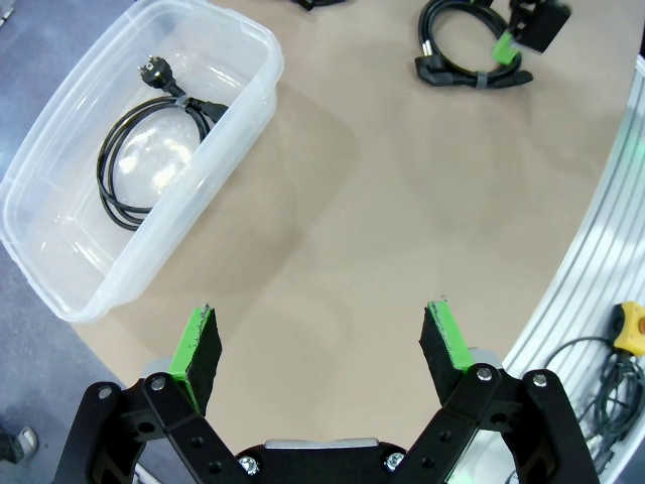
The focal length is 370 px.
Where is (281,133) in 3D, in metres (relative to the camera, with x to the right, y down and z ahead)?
(-0.046, -0.131, 0.403)

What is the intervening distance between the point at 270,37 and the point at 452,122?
9.05 inches

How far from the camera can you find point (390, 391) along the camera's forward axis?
37.0 cm

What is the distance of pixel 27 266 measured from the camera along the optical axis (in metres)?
0.284

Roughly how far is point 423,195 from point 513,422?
1.055 ft

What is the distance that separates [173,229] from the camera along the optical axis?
349 millimetres

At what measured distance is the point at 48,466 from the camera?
1233 mm

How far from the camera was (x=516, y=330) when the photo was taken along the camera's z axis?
0.370 m

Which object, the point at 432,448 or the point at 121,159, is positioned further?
the point at 121,159

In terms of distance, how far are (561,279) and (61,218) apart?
744 mm

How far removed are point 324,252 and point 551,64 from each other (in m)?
0.420

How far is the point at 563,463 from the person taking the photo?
0.061 m

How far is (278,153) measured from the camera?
0.401 m

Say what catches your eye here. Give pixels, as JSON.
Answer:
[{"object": "clear box", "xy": [269, 71]}]

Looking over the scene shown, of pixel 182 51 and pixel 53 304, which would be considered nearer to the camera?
pixel 53 304

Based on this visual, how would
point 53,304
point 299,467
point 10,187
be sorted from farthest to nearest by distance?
1. point 10,187
2. point 53,304
3. point 299,467

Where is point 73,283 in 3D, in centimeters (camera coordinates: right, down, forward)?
(-27.2, 3.9, 33.3)

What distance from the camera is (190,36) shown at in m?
0.366
